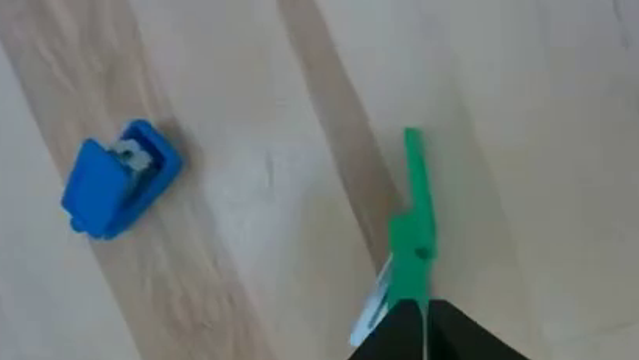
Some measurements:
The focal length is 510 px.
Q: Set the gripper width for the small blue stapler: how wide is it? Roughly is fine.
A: roughly 3 cm
